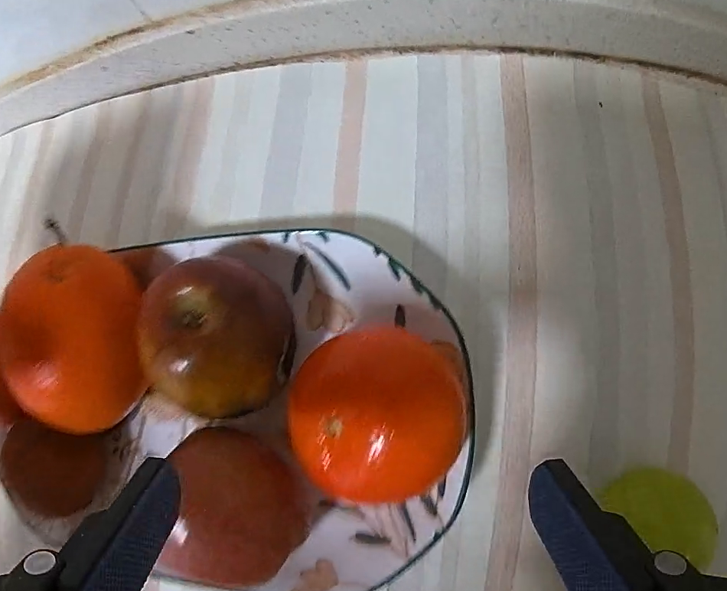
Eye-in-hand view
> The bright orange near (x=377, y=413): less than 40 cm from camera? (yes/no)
Yes.
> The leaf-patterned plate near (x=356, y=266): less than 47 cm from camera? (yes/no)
Yes.
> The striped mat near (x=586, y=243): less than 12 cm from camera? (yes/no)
No.
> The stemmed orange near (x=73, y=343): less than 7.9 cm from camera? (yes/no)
No.
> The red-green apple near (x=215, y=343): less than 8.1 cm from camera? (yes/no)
No.
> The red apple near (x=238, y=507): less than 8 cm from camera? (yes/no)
No.
